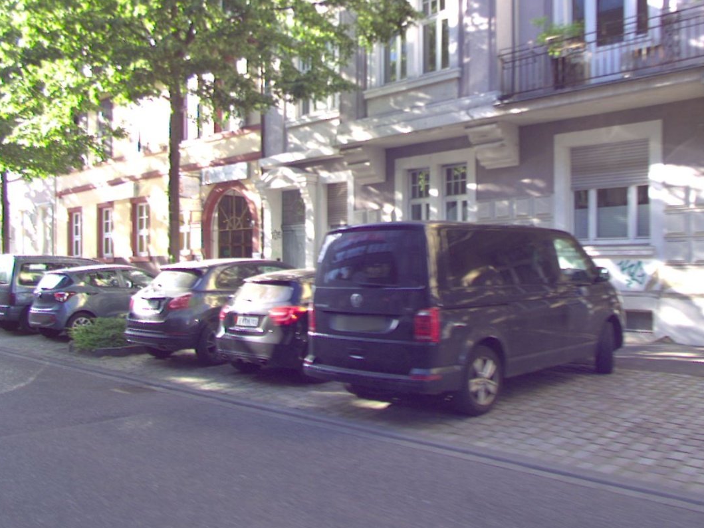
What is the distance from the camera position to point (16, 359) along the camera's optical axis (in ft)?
41.2

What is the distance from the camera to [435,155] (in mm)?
14826

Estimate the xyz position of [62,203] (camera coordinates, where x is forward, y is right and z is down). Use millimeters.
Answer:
(29039, -12279, -2518)

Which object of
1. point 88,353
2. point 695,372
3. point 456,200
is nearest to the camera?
point 695,372

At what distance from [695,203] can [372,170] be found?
23.8ft

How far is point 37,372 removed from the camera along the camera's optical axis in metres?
10.8

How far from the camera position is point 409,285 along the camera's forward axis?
20.3 ft

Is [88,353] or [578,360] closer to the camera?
[578,360]

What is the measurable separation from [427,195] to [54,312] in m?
8.85

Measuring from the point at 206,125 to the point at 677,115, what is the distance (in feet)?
36.8

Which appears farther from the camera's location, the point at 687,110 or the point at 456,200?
the point at 456,200

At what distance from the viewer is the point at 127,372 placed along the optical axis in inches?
412

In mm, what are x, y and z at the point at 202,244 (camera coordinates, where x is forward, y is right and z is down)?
(21351, -4712, -617)

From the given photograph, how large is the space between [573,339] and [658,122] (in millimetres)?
5624

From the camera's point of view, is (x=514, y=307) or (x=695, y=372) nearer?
(x=514, y=307)

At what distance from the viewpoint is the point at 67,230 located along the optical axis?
28.7 m

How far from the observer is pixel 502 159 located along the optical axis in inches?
522

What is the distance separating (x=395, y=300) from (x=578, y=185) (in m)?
7.72

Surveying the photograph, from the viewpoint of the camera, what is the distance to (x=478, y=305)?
6.43 metres

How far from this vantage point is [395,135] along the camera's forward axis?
14.4 metres

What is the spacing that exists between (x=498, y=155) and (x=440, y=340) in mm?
7978

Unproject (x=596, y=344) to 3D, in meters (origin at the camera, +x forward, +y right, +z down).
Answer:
(8.24, 3.10, 1.00)

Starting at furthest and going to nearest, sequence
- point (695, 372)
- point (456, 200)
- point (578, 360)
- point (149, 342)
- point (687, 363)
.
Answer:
1. point (456, 200)
2. point (149, 342)
3. point (687, 363)
4. point (695, 372)
5. point (578, 360)
